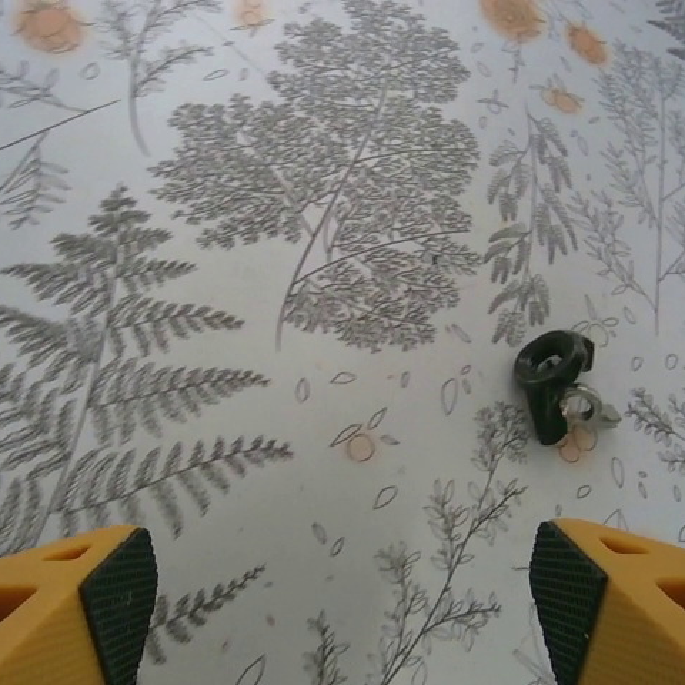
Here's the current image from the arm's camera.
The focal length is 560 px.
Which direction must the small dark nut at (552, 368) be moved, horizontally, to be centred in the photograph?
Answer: Left.
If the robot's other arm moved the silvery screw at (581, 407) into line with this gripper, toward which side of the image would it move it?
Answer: Left.
